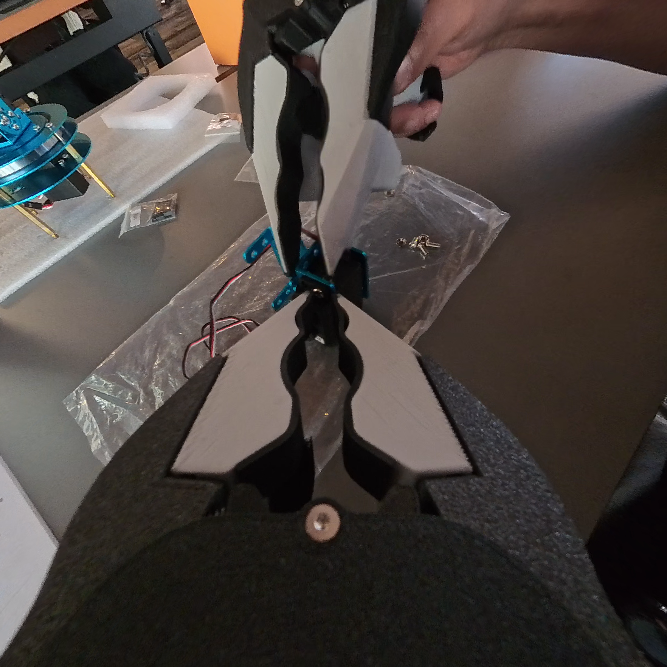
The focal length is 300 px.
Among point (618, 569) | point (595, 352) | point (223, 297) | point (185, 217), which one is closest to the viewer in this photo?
point (618, 569)

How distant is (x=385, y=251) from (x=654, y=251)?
0.16 meters

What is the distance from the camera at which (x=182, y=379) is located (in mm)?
204

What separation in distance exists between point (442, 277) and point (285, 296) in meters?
0.11

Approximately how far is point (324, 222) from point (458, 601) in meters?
0.12

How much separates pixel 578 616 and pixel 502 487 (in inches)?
0.75

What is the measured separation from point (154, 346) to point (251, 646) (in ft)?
0.72

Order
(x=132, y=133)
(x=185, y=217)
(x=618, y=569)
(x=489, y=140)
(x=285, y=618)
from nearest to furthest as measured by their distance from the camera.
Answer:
(x=285, y=618), (x=618, y=569), (x=489, y=140), (x=185, y=217), (x=132, y=133)

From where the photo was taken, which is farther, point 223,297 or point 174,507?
point 223,297

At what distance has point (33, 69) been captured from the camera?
803mm

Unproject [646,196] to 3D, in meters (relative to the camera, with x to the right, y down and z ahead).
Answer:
(0.210, -0.094, 0.208)

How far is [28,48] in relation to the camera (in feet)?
2.77

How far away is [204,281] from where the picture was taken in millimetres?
243

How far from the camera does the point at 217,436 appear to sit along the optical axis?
0.07 m

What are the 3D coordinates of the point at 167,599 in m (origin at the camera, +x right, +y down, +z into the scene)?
(-0.024, 0.037, 0.044)

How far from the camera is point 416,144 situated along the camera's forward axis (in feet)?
0.91

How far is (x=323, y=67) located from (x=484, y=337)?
0.515ft

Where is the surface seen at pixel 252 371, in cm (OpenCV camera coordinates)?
(-2.4, 1.1, 8.8)

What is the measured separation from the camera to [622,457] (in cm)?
14.4

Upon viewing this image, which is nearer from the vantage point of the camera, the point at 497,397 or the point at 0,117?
the point at 497,397

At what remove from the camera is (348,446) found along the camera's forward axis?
75 millimetres

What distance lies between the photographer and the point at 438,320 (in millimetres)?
192

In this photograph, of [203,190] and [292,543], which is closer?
[292,543]
